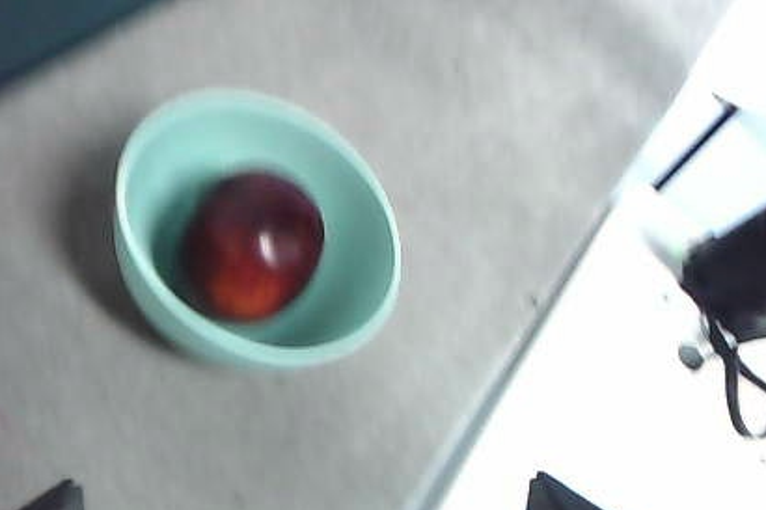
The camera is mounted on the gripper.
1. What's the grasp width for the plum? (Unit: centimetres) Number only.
5.3
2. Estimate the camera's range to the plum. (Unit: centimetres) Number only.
33.3
